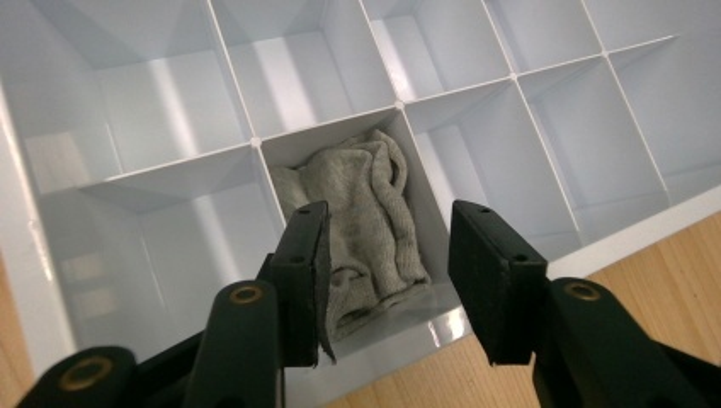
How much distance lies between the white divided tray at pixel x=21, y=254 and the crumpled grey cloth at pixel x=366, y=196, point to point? 103 millimetres
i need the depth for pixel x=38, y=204 92 millimetres
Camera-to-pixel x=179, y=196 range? 162 millimetres
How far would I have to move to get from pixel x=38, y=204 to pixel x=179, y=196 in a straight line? 70 millimetres
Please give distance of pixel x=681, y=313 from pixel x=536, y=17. 208 millimetres
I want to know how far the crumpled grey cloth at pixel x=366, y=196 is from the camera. 146 millimetres
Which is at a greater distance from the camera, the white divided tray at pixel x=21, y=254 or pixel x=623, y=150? Pixel x=623, y=150
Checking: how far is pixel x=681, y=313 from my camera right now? 234 millimetres
